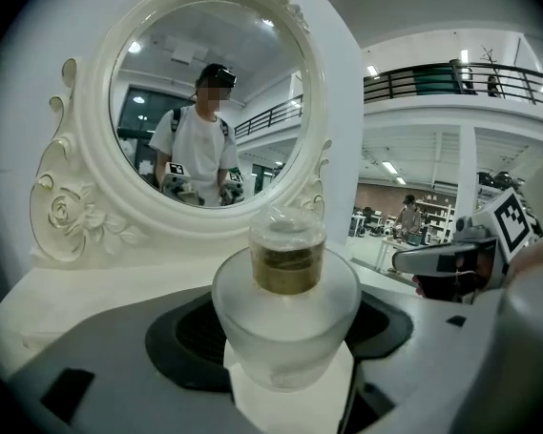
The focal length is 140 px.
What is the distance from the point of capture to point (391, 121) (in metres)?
1.643

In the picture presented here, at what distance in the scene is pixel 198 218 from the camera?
0.227m

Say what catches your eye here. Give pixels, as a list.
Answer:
- bottle [288,326]

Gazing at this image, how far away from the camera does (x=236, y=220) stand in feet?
0.882

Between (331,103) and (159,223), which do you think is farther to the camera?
(331,103)

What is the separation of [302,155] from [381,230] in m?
6.116

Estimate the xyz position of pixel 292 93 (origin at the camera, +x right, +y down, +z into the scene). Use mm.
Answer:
(548, -3574, 3322)

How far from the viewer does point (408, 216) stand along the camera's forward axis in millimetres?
1992

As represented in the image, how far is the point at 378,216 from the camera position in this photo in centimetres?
487.8

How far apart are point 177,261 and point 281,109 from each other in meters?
4.690

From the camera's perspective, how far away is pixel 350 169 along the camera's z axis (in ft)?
1.920

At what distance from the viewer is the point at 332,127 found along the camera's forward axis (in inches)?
16.86

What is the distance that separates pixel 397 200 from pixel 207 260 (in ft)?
21.090

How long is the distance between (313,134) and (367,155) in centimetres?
440.0

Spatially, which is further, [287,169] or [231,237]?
[287,169]

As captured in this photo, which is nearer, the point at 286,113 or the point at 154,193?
the point at 154,193

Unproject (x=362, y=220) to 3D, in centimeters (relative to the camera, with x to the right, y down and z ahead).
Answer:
(356.0, 16.6, 504.5)

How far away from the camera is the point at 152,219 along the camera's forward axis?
185 mm
